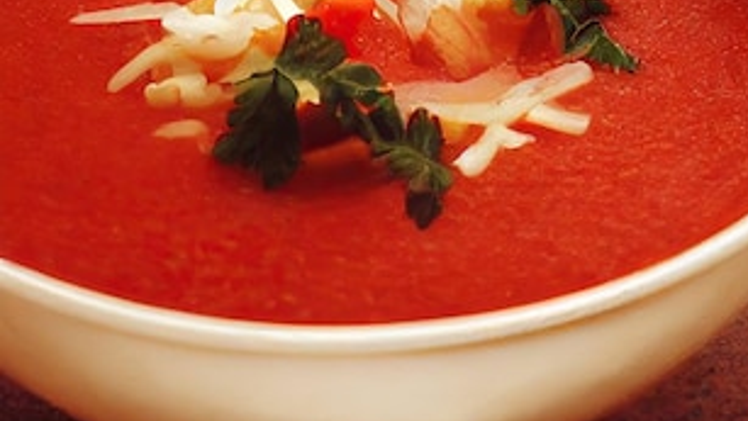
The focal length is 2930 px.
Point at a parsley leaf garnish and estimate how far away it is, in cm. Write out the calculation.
Position in the image: (349, 110)
Endpoints: (237, 83), (451, 173)
Apparent span = √((451 - 237)² + (173 - 83)²) = 232 px
Physical span ≈ 3.2 cm
Distance = focal length × physical span / apparent span = 2930 × 3.2 / 232 = 40.4 cm
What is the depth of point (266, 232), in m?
0.40
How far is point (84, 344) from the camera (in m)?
0.36
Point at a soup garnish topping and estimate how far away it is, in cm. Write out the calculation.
Position in the image: (327, 3)
Endpoints: (79, 23), (634, 57)
Apparent span = √((634 - 79)² + (57 - 23)²) = 556 px
Physical span ≈ 8.1 cm
Distance = focal length × physical span / apparent span = 2930 × 8.1 / 556 = 42.7 cm
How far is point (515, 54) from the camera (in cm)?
43.1
